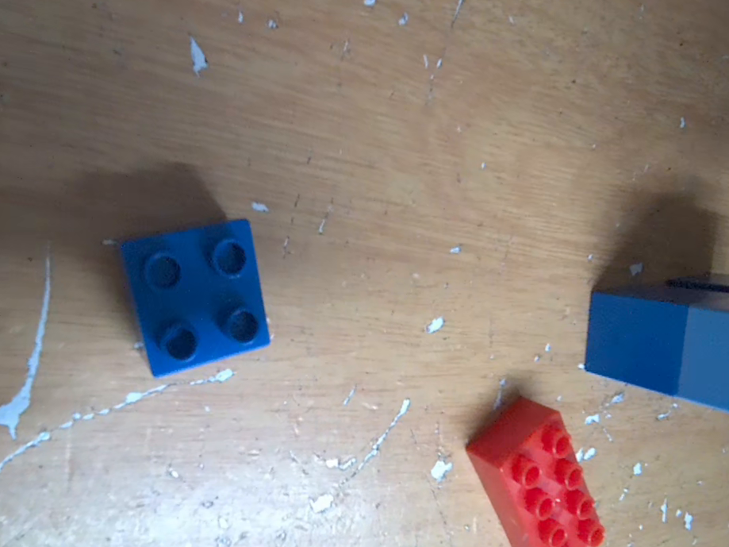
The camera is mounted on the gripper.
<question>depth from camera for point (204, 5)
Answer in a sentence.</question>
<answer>Point (204, 5) appears at a camera distance of 14.4 cm.</answer>
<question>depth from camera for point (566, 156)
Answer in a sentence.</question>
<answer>Point (566, 156) appears at a camera distance of 21.7 cm.</answer>
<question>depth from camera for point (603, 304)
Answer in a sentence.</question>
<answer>Point (603, 304) appears at a camera distance of 23.1 cm.</answer>
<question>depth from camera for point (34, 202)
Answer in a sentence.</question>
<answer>Point (34, 202) appears at a camera distance of 12.6 cm.</answer>
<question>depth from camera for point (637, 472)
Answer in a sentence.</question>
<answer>Point (637, 472) appears at a camera distance of 26.7 cm.</answer>
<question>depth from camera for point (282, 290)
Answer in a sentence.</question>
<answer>Point (282, 290) appears at a camera distance of 16.2 cm.</answer>
